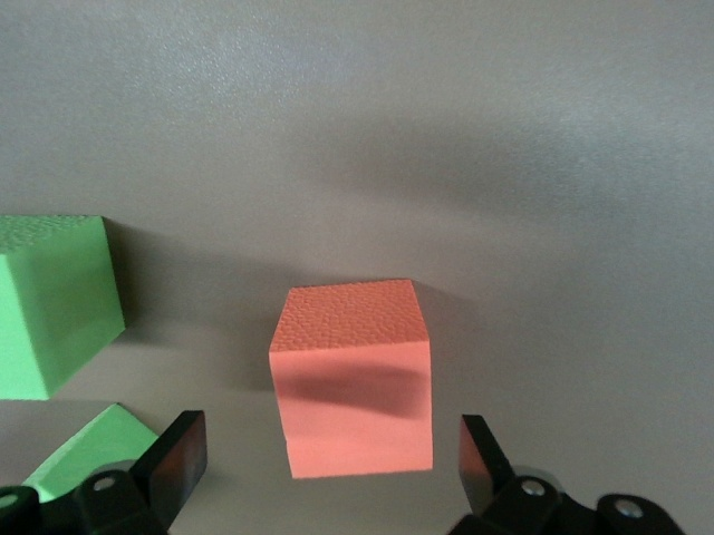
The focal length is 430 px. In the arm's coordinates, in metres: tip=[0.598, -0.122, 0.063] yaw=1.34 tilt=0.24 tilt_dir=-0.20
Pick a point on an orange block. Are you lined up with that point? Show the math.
Orange block: pixel (351, 379)
Spot straight below the gripper: (334, 422)
Offset right in the picture ~ 0.007 m
Offset up in the picture ~ 0.021 m
Picture right, in the arm's axes = (cos(yaw), sin(yaw)) = (cos(1.34), sin(1.34)) = (0.229, 0.973)
Picture up, in the arm's axes = (-sin(yaw), cos(yaw)) = (-0.973, 0.229)
Move = offset right * picture right + offset up * picture up = 0.007 * (0.229, 0.973) + 0.021 * (-0.973, 0.229) = (-0.019, 0.012) m
Target = tip + move = (0.598, -0.122) + (-0.019, 0.012) = (0.579, -0.110) m
Length of the move = sqrt((-0.019)**2 + 0.012**2) = 0.022 m
Lined up (within 0.02 m)? 0.022 >= 0.02, so no
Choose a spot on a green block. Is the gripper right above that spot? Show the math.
Green block: pixel (51, 301)
Spot straight below the gripper: (334, 422)
Offset right in the picture ~ -0.110 m
Offset up in the picture ~ 0.049 m
Picture right, in the arm's axes = (cos(yaw), sin(yaw)) = (cos(1.34), sin(1.34)) = (0.229, 0.973)
Picture up, in the arm's axes = (-sin(yaw), cos(yaw)) = (-0.973, 0.229)
Move = offset right * picture right + offset up * picture up = -0.110 * (0.229, 0.973) + 0.049 * (-0.973, 0.229) = (-0.073, -0.096) m
Target = tip + move = (0.598, -0.122) + (-0.073, -0.096) = (0.525, -0.218) m
Length of the move = sqrt((-0.073)**2 + (-0.096)**2) = 0.121 m
Lined up (within 0.02 m)? 0.121 >= 0.02, so no
